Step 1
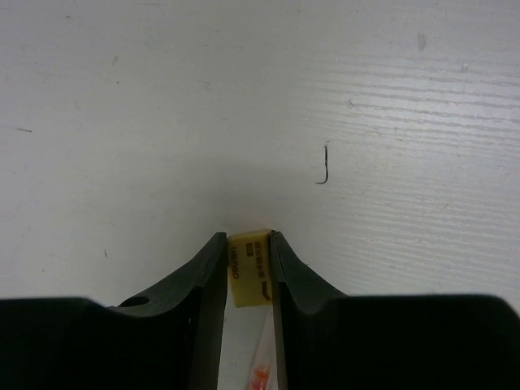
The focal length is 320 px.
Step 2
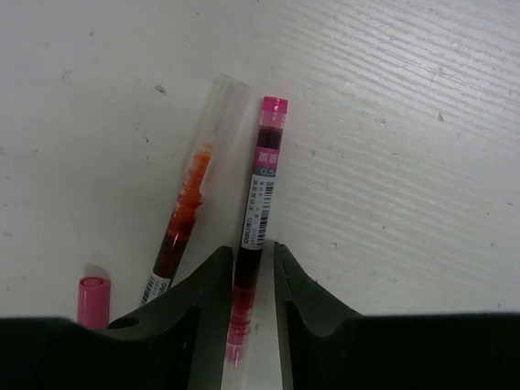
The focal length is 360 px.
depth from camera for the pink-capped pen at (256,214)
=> The pink-capped pen at (256,214) lies at roughly 14.4 centimeters from the camera.
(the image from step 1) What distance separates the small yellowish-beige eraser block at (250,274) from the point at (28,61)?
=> distance from the small yellowish-beige eraser block at (250,274) to the point at (28,61) is roughly 16.4 centimeters
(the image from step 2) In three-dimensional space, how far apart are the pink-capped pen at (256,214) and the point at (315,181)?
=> The distance of the pink-capped pen at (256,214) from the point at (315,181) is about 2.7 centimeters.
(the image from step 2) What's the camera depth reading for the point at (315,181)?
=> The point at (315,181) sits 14.4 centimeters from the camera.
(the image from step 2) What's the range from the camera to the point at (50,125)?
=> As far as I can tell, the point at (50,125) is 14.7 centimeters from the camera.
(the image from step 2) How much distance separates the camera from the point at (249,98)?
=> The distance from the camera to the point at (249,98) comes out to 14.0 centimeters.
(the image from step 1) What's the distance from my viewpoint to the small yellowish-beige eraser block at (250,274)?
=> Measured from the camera, the small yellowish-beige eraser block at (250,274) is 14.1 centimeters away.
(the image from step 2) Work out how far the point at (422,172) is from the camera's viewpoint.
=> From where the picture was taken, the point at (422,172) is about 14.1 centimeters away.
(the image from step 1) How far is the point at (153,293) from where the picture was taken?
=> The camera is separated from the point at (153,293) by 8.1 centimeters.
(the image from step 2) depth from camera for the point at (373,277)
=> The range from the camera to the point at (373,277) is 15.1 centimeters.
